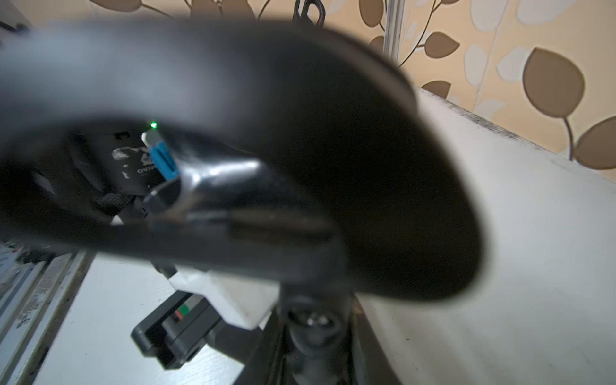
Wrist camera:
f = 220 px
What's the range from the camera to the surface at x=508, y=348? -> 18.1 centimetres.
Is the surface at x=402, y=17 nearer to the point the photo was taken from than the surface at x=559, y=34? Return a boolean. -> False
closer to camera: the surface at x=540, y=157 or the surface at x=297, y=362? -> The surface at x=297, y=362 is nearer.
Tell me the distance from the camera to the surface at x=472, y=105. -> It's 47.9 centimetres away.
